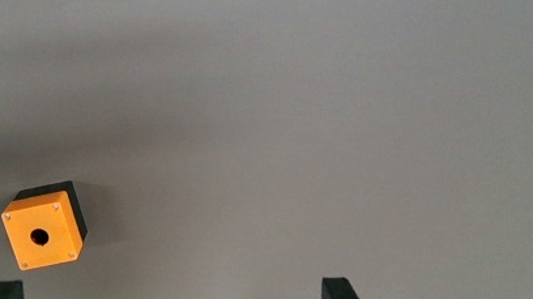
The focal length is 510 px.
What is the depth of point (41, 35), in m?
0.597
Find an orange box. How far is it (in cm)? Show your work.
Location: (45, 227)
Edges: (33, 188), (55, 262)
Apparent size = √((55 − 33)² + (262 − 188)²) = 77 px
Real size ≈ 9.6 cm
Distance = focal length × real size / apparent size = 510 × 9.6 / 77 = 63.6 cm
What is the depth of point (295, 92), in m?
0.622
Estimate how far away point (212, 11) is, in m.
0.593
